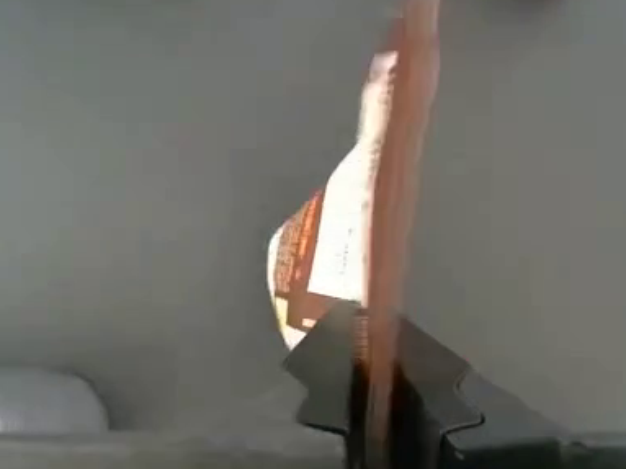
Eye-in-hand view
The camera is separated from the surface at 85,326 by 18.9 cm.
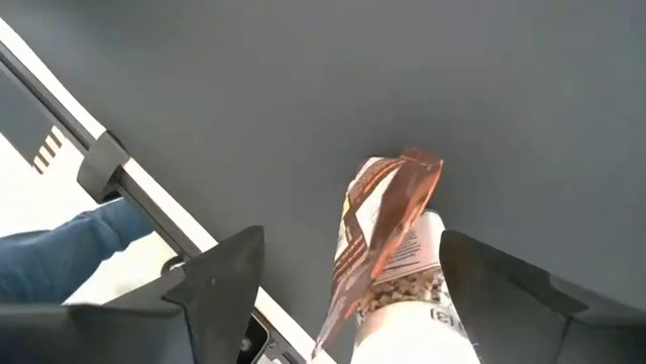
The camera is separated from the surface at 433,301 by 10.7 cm.
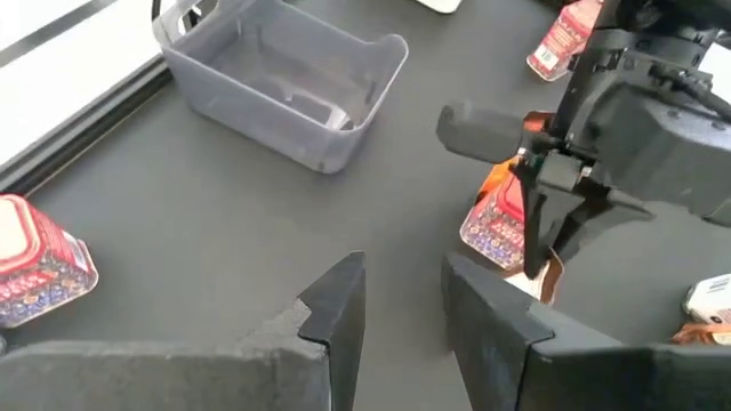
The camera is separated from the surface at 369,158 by 38.9 cm.
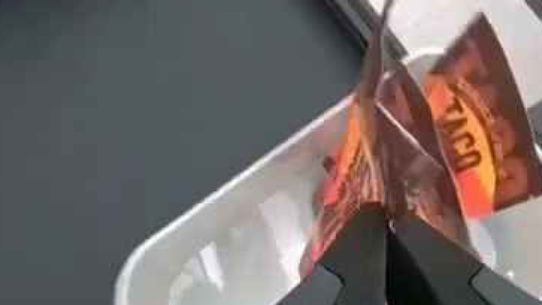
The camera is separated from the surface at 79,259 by 26.5 cm.
